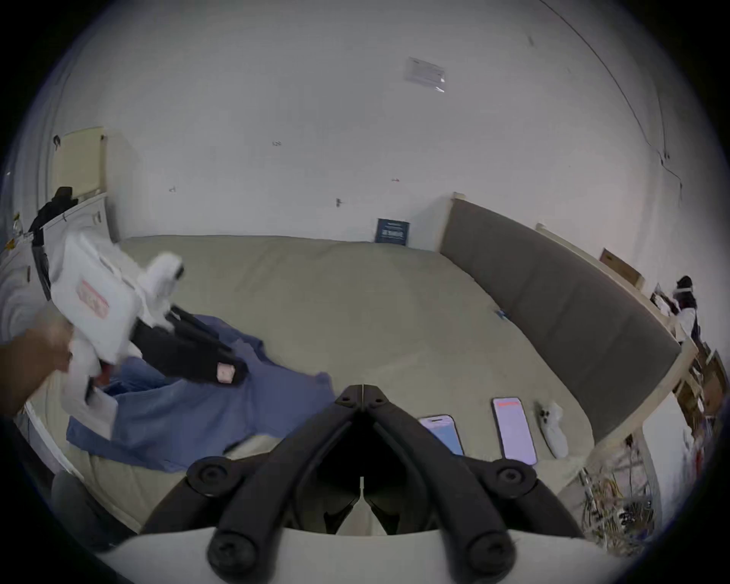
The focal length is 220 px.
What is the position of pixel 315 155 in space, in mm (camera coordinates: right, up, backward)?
(-237, 657, -889)

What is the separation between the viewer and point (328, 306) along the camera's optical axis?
0.56 m

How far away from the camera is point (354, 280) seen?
698 millimetres

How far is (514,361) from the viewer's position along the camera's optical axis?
0.44 meters

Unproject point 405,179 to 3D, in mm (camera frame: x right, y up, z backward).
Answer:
(211, 584, -1010)

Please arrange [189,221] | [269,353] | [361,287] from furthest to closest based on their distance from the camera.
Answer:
[189,221]
[361,287]
[269,353]

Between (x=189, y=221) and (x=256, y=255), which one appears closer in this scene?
(x=256, y=255)

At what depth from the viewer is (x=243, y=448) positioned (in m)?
0.23

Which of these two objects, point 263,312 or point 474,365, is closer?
point 474,365

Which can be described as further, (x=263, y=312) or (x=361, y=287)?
(x=361, y=287)

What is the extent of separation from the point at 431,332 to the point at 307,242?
27.76 inches

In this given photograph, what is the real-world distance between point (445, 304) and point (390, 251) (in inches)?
18.10

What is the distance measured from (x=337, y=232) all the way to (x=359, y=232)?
11.8 centimetres

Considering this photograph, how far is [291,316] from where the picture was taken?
1.669 ft

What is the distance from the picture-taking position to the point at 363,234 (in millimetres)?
1139

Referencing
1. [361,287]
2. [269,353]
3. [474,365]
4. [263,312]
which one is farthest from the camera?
[361,287]

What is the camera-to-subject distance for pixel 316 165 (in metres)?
0.92

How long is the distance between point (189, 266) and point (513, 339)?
1101mm

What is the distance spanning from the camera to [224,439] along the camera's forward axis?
0.762 ft

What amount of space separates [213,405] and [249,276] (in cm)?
44.9

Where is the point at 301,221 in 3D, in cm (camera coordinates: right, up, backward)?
(-33.0, 36.7, -104.8)

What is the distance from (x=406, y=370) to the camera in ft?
1.37

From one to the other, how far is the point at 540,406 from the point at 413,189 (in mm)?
1077
